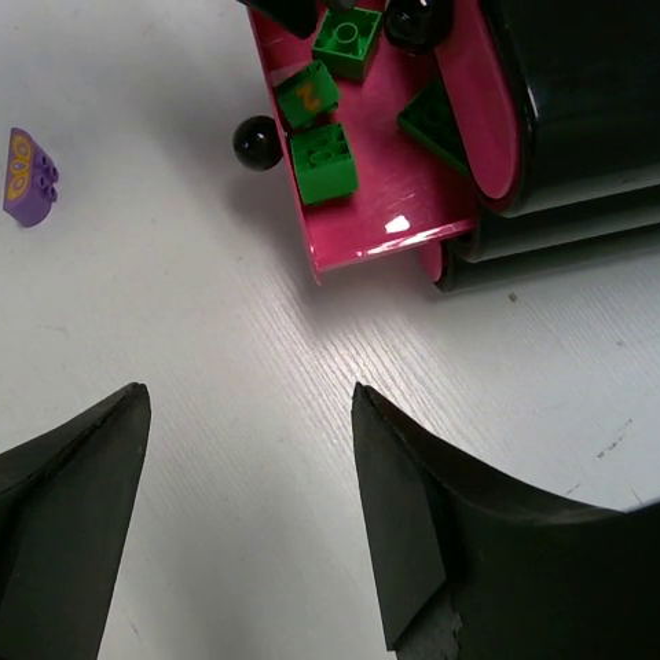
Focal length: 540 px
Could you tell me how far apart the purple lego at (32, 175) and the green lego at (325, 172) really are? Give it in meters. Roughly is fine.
around 0.22 m

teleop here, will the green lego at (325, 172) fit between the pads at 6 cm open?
yes

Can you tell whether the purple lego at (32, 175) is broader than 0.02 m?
yes

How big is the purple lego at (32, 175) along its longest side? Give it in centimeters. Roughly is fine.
around 6 cm

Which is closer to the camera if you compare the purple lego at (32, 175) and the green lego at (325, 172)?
the green lego

